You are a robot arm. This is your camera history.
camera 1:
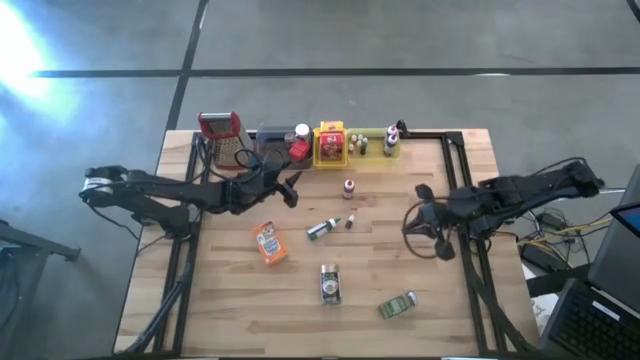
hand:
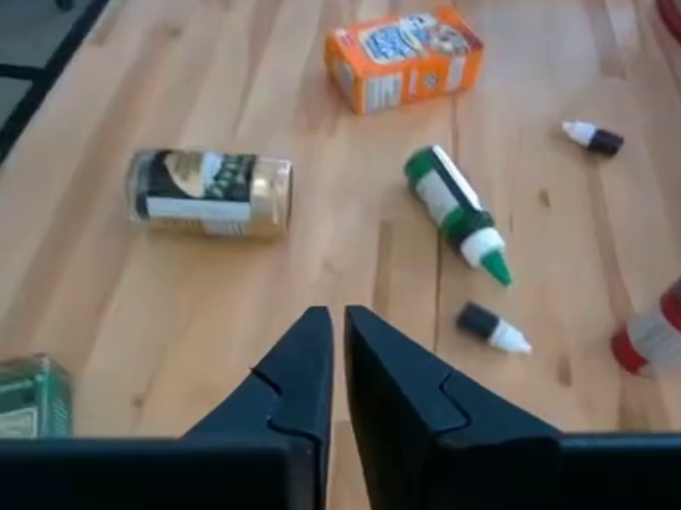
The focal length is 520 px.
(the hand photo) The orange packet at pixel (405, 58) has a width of 3.2 inches.
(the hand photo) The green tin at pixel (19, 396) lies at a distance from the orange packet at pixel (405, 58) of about 14.9 inches.
